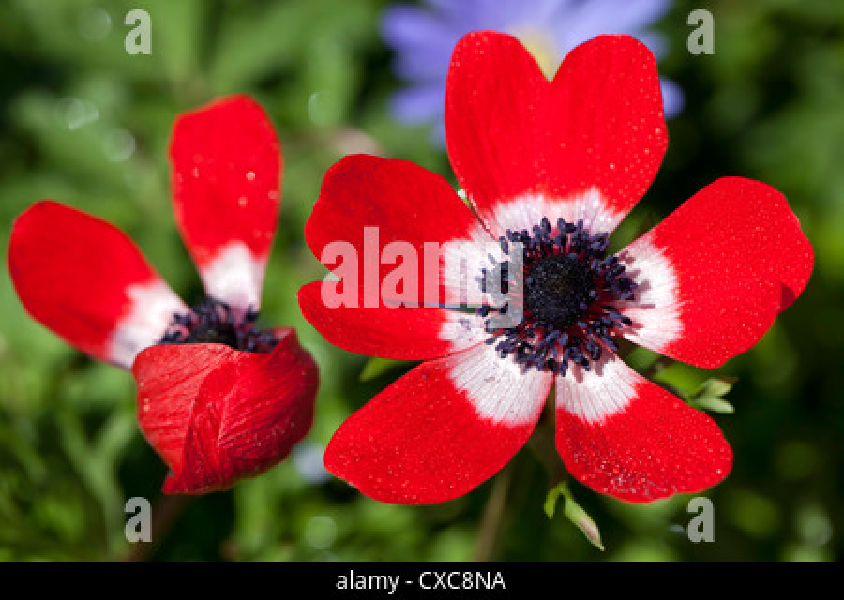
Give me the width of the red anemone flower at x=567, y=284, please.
around 2.3 inches
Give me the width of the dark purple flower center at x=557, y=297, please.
around 0.7 inches
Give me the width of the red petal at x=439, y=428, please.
around 0.6 inches
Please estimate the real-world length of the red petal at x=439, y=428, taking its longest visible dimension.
around 1.1 inches
